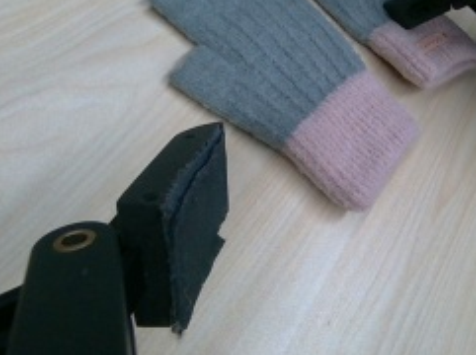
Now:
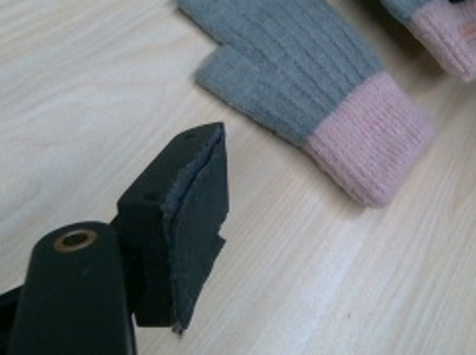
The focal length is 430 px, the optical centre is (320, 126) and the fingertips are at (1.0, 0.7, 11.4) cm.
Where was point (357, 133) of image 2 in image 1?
[337, 134]
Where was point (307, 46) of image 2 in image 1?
[285, 45]
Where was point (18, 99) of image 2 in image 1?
out of view
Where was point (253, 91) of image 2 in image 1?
[229, 93]
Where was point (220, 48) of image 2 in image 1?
[194, 48]
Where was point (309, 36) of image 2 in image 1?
[287, 35]
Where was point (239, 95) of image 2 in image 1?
[215, 97]
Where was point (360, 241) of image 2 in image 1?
[341, 245]
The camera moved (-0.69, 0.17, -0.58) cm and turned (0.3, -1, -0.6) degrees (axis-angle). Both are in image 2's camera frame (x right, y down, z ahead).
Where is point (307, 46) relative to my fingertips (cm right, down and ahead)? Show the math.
Match in image 1: (285, 45)
Lens distortion: small, but there's too little parallax to triangulate reliably
Depth ≈ 24.7 cm
Right of the camera = (x - centre x) × depth / focal length = (307 - 320) × 24.7 / 430 = -0.7 cm
Down from the camera = (y - centre y) × depth / focal length = (46 - 126) × 24.7 / 430 = -4.6 cm
From the fingertips = (right, down, depth) - fingertips = (-0.7, -4.6, 24.7) - (1.0, 0.7, 11.4) = (-1.7, -5.3, 13.3) cm
Would closing now pinch that exact spot? no
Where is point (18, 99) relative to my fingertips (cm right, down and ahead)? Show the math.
Match in image 1: out of view, so can't triangulate
Depth ≈ 17.6 cm
Right of the camera = (x - centre x) × depth / focal length = (18 - 320) × 17.6 / 430 = -12.4 cm
Down from the camera = (y - centre y) × depth / focal length = (99 - 126) × 17.6 / 430 = -1.1 cm
From the fingertips = (right, down, depth) - fingertips = (-12.4, -1.1, 17.6) - (1.0, 0.7, 11.4) = (-13.4, -1.8, 6.2) cm
Would closing now pinch that exact spot? no
